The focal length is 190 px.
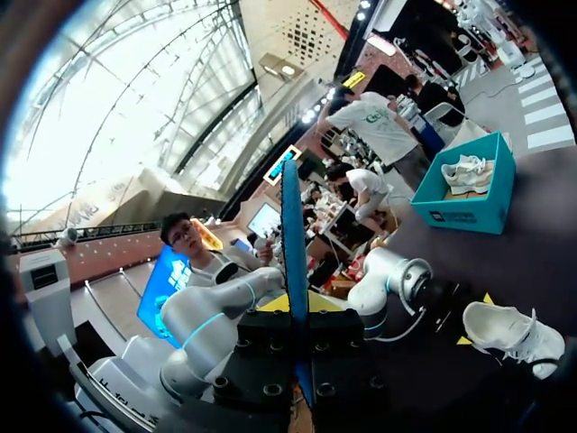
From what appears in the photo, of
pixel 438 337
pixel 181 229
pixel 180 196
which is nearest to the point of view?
pixel 438 337

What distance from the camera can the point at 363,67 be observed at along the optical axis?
4932mm

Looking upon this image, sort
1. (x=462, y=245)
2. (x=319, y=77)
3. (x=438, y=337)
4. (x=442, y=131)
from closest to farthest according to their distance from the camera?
(x=438, y=337)
(x=462, y=245)
(x=442, y=131)
(x=319, y=77)

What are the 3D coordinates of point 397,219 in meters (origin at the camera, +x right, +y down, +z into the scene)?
(1.351, -0.031, 2.455)

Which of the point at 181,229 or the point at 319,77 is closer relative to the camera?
the point at 181,229

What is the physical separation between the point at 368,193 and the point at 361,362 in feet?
8.130

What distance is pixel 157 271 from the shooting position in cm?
112.8

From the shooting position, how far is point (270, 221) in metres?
7.636

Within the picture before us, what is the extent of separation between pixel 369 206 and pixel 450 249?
1935 mm

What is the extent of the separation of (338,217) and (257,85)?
18.950ft

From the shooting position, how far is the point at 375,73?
15.951 feet

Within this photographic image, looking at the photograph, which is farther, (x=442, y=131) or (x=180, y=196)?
(x=180, y=196)

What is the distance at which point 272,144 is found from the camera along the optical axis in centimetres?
745.2

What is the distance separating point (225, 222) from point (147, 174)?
13.221ft

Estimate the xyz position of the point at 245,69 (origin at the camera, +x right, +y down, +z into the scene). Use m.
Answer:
(-1.804, -4.888, 4.463)

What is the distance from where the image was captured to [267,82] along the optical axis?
5.326 m

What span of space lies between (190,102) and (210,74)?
0.953 m

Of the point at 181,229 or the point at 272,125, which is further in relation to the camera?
the point at 272,125

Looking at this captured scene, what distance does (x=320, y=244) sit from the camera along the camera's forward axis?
2.704 m

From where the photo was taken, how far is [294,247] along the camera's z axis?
8.8 centimetres

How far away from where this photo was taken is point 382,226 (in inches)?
102.76

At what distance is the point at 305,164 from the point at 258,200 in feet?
8.077

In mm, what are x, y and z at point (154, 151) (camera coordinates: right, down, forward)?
(-3999, -1923, 3745)
